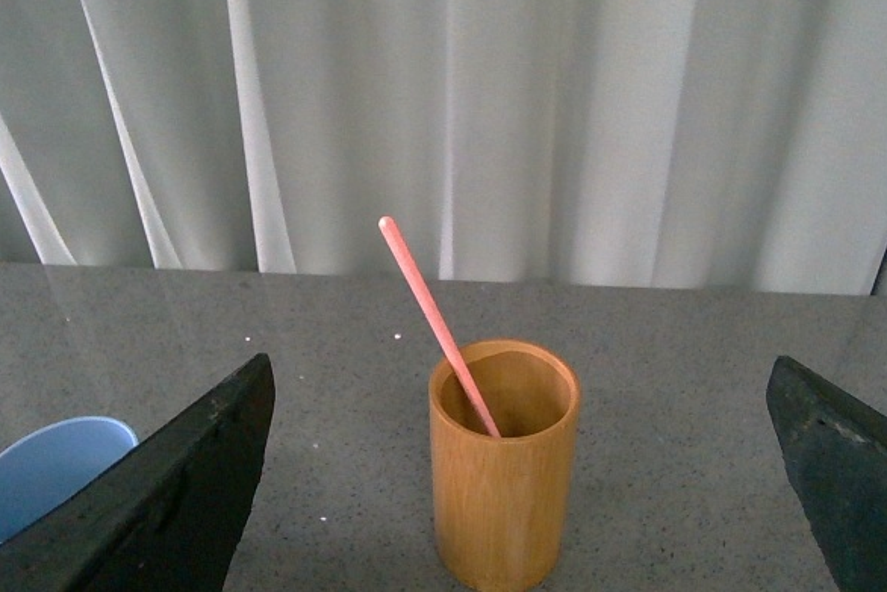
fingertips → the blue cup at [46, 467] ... 35 cm
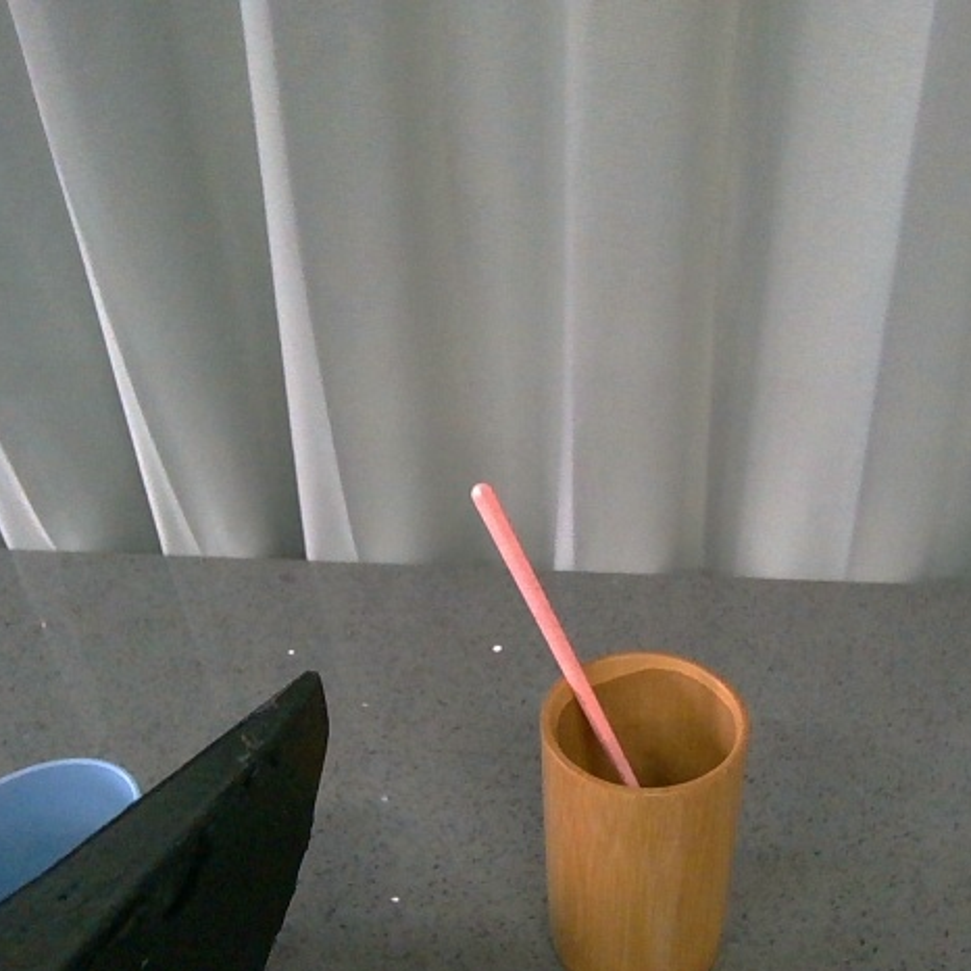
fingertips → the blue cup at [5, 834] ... 35 cm
